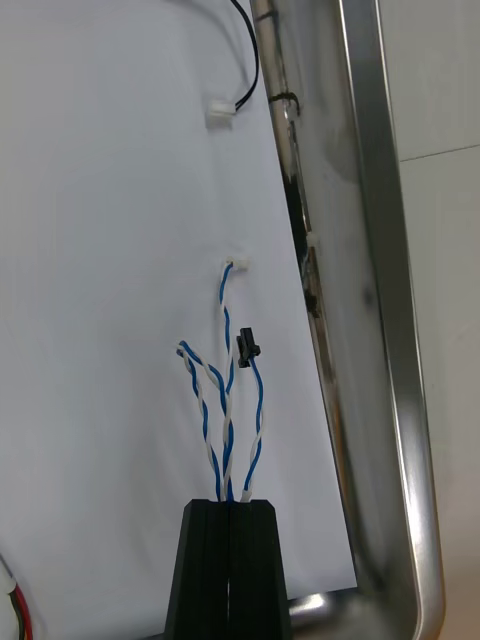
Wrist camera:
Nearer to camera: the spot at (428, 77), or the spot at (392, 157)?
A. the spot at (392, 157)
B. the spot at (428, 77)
A. the spot at (392, 157)
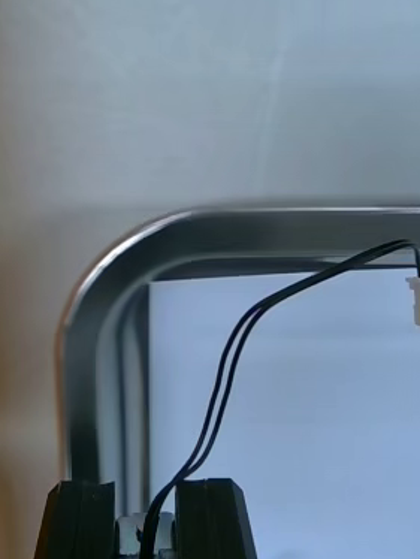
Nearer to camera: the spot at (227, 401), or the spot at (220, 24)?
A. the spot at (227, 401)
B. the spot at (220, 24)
B. the spot at (220, 24)
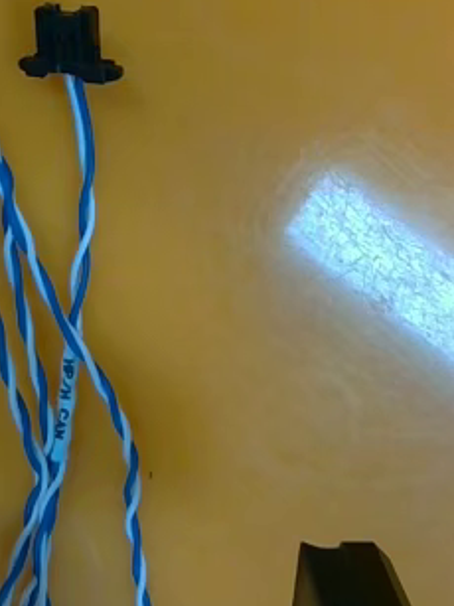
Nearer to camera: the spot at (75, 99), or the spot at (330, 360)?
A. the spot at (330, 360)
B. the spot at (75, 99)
B. the spot at (75, 99)
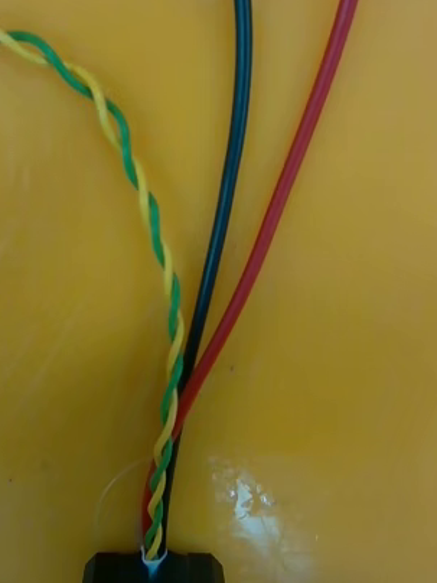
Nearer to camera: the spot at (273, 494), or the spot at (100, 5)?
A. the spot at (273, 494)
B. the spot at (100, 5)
B. the spot at (100, 5)
